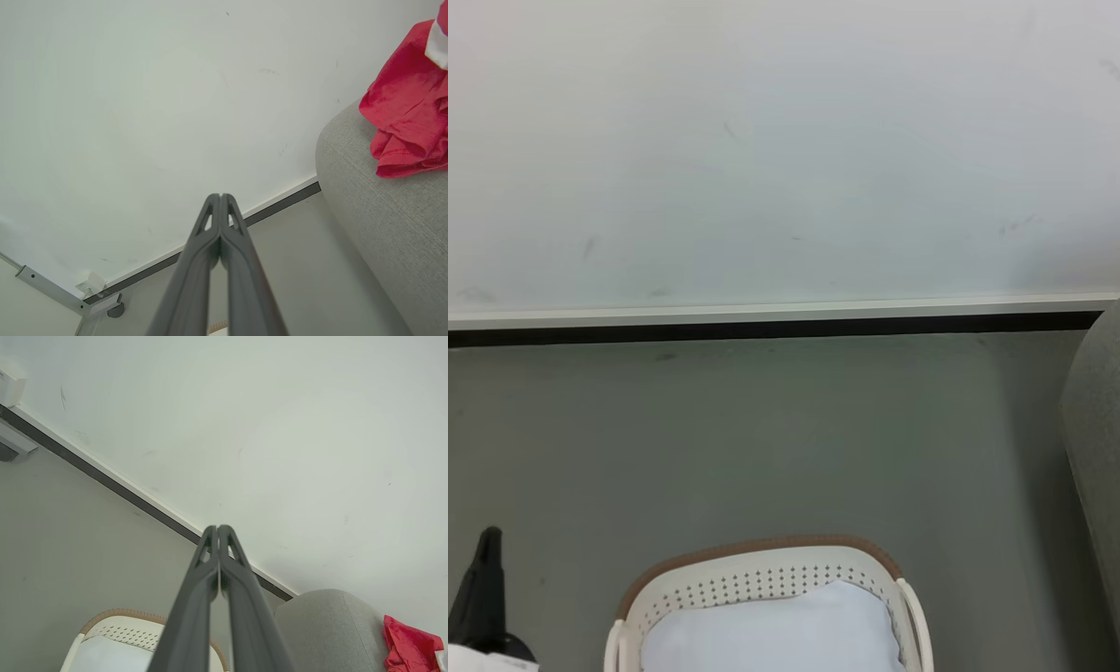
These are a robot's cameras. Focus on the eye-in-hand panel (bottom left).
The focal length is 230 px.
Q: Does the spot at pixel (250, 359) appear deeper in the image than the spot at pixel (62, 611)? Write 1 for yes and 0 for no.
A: 1
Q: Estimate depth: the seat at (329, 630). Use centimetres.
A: 55.6 cm.
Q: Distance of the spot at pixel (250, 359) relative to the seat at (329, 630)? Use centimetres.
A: 68.5 cm.
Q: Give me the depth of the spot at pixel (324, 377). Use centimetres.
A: 56.0 cm.
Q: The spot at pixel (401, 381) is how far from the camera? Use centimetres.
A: 55.5 cm.
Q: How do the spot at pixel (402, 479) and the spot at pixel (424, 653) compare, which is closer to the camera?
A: The spot at pixel (424, 653).
